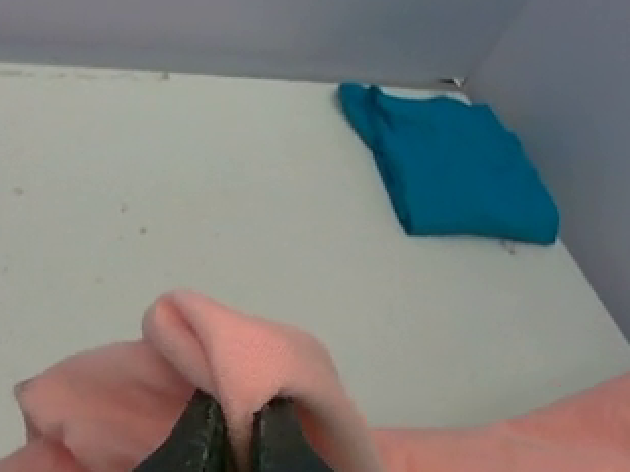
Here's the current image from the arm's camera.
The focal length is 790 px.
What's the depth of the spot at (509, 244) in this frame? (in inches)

Approximately 36.4 in.

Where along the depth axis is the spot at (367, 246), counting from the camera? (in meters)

It's roughly 0.810 m from the lens.

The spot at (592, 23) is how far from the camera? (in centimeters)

Close to 99.0 cm.

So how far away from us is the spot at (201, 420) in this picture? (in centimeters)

That's 11.7 cm.

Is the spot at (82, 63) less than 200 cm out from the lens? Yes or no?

yes

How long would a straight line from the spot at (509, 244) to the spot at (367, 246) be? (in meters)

It comes to 0.206 m.

